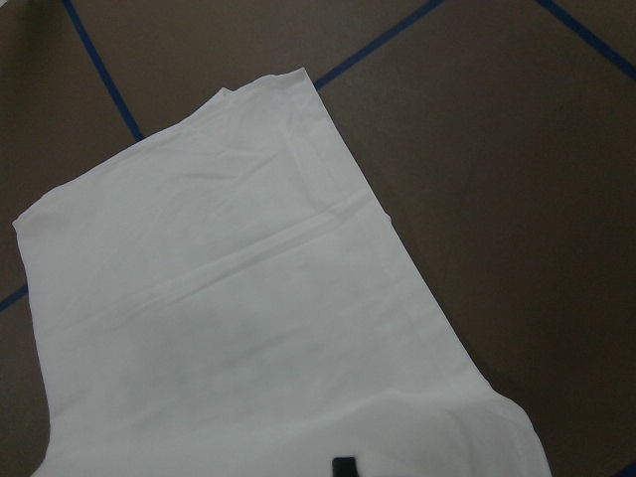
Report the depth value at the spot at (253,256).
Options: 40.7cm | 24.1cm | 68.9cm
40.7cm
How far is the spot at (420,380) to the spot at (253,256)?
Options: 17.3cm | 9.9cm
17.3cm
Say whether the spot at (611,85) is located less than 20cm from the camera that shot this.
Options: No | Yes
No
